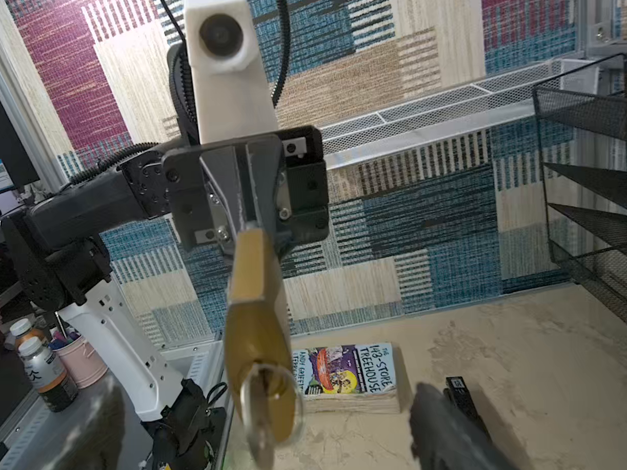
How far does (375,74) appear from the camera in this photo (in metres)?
0.64

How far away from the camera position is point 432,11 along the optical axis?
599 millimetres

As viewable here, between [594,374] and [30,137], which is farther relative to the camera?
[30,137]

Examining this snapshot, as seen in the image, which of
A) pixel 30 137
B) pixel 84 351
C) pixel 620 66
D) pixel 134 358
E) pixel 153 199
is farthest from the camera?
pixel 84 351

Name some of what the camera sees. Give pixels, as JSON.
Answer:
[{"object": "key", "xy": [263, 441]}]

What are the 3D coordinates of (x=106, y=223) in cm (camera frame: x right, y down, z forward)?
(-21.1, -1.1, 32.8)

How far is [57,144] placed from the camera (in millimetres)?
654

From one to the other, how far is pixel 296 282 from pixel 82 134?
21.60 inches

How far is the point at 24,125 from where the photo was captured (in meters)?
0.62

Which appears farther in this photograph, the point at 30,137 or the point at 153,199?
the point at 30,137

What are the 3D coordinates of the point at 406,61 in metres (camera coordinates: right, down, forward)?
(0.163, -0.292, 0.630)

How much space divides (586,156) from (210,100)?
75.2cm

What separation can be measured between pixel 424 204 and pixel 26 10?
33.12 inches

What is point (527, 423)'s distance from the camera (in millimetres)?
534

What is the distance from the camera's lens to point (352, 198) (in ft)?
2.40

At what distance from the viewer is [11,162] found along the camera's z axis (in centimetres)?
73.0

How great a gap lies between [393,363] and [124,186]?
51.5cm

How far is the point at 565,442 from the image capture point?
0.51 metres
